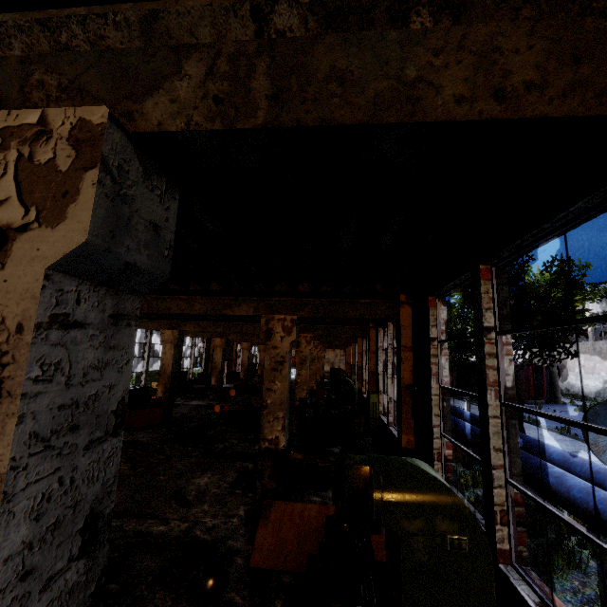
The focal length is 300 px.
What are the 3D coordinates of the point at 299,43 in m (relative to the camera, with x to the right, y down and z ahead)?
(-0.02, -1.00, 1.16)

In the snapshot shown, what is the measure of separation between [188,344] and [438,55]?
45263 mm

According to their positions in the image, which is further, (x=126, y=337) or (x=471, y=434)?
(x=471, y=434)

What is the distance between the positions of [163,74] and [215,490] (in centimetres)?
763

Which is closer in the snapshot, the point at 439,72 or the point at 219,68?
the point at 439,72

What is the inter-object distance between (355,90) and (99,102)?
1.07 metres

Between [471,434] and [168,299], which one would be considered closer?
[168,299]

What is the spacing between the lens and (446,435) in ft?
16.1

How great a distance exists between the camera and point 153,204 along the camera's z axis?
1444 mm

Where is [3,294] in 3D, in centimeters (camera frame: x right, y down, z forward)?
(-105, -3, 106)

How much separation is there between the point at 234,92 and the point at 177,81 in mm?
241

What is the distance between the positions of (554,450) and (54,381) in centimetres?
918

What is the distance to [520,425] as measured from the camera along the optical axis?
1113 centimetres

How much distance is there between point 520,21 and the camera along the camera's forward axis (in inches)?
42.5

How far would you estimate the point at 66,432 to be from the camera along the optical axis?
3.82ft

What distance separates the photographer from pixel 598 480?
5.49m

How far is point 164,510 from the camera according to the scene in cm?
582

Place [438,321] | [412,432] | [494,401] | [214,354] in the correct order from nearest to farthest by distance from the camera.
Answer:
[494,401] → [438,321] → [412,432] → [214,354]

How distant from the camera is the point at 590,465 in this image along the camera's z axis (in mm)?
5852

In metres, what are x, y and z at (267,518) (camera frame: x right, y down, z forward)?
(-0.46, 2.76, 3.90)

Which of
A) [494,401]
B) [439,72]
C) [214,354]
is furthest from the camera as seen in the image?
[214,354]

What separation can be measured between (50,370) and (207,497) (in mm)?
6674

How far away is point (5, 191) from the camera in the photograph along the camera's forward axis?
113 centimetres
